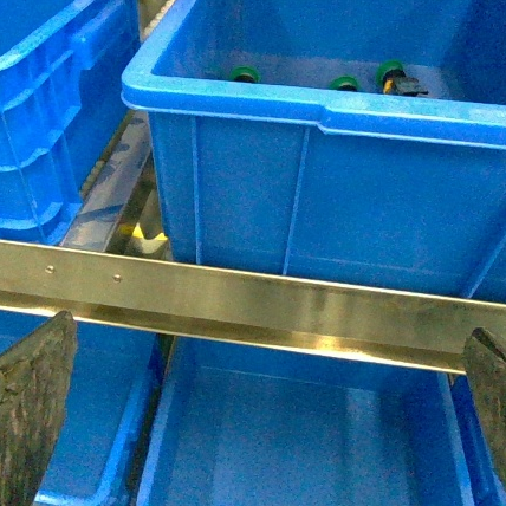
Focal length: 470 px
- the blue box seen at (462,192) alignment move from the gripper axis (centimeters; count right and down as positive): +13.8, +5.6
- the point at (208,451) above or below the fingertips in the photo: below
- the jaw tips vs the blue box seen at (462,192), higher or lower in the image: lower
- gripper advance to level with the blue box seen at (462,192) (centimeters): 18.4
